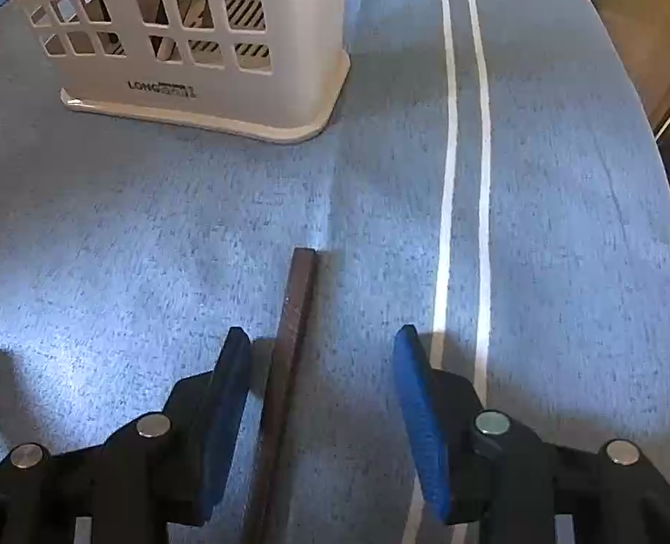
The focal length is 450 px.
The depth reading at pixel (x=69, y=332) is thirteen centimetres.
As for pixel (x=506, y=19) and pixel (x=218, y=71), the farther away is pixel (x=506, y=19).
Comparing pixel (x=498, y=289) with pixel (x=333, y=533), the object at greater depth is pixel (x=498, y=289).
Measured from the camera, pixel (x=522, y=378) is twelve centimetres away.
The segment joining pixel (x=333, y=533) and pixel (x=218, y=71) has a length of fifteen centimetres.
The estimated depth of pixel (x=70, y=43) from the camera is fourteen centimetres.
